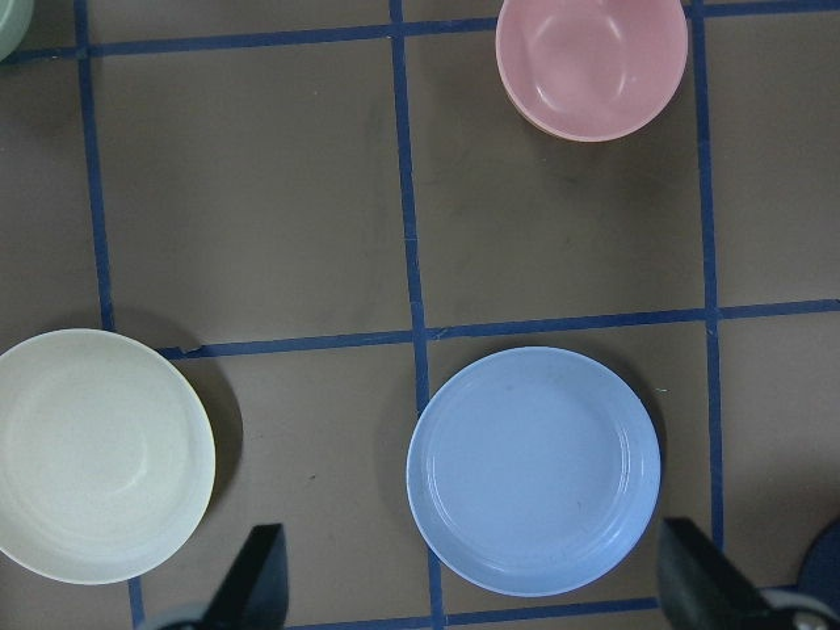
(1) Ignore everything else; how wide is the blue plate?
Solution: 20.4 cm
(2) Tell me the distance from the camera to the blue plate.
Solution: 49.9 cm
